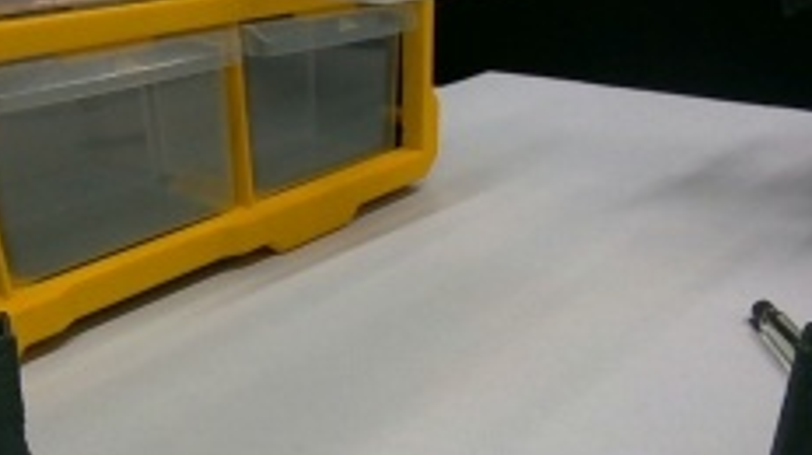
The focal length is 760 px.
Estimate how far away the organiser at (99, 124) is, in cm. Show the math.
Real span ~ 7.9 cm
Opposite edges: (98, 54), (135, 243)
Span in the image = sqrt((135 - 98)**2 + (243 - 54)**2) = 193 px
Depth = focal length * real span / span in the image = 760 * 7.9 / 193 = 31.1 cm
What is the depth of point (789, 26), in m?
0.57
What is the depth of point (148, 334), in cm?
30.9
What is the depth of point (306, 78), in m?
0.37
